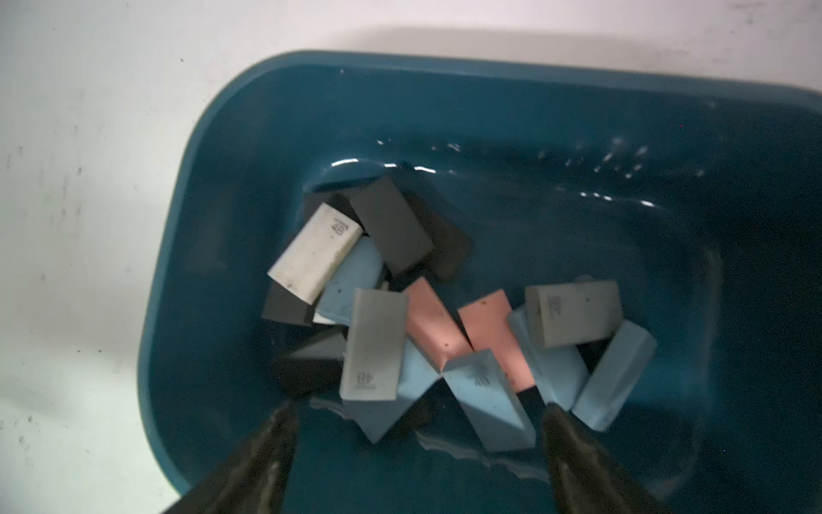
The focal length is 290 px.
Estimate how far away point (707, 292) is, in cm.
13.1
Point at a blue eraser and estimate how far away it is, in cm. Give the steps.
Location: (472, 373)
Opposite edges: (467, 417), (513, 391)
Apparent size = sqrt((513 - 467)^2 + (417 - 391)^2) = 53 px
Physical size ≈ 2.5 cm
Depth = focal length * physical size / apparent size = 290 * 2.5 / 53 = 13.7 cm
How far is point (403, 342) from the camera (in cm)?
13.3
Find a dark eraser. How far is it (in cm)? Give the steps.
Location: (403, 243)
Opposite edges: (368, 185), (415, 264)
Apparent size = sqrt((415 - 368)^2 + (264 - 185)^2) = 92 px
Physical size ≈ 4.6 cm
Depth = focal length * physical size / apparent size = 290 * 4.6 / 92 = 14.5 cm
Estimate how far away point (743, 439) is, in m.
0.111
